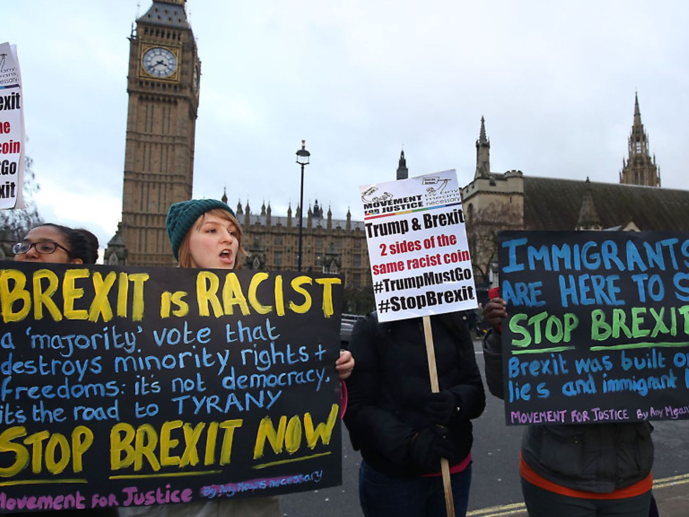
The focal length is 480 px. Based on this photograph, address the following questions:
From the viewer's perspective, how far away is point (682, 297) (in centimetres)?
277

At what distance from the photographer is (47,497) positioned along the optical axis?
2.27 metres

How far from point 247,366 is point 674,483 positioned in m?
4.81

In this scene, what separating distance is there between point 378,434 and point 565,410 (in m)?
1.07

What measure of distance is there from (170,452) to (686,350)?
9.59 feet

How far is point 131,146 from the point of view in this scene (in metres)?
63.9

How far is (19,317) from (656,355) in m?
3.41

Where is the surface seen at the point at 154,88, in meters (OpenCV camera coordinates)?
(-24.72, -22.22, 64.20)

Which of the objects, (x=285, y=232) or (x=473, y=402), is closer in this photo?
(x=473, y=402)

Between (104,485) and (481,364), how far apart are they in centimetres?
1079

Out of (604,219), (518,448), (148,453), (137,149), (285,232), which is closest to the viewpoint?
(148,453)

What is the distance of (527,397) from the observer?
264 centimetres

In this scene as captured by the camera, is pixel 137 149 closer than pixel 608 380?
No

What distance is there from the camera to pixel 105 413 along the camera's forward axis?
7.76 feet

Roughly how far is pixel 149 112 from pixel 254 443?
6948 cm

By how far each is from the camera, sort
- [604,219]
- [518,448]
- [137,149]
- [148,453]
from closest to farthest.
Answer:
1. [148,453]
2. [518,448]
3. [604,219]
4. [137,149]

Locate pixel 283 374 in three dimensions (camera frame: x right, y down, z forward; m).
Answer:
(-0.32, 0.61, 2.53)

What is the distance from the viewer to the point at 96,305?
95.6 inches

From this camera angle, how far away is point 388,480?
2.61m

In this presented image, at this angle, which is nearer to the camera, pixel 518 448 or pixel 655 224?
pixel 518 448

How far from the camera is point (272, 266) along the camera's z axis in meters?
76.6

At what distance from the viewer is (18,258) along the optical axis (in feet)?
9.07

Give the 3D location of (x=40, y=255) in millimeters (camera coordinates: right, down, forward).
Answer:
(-1665, -17, 2738)
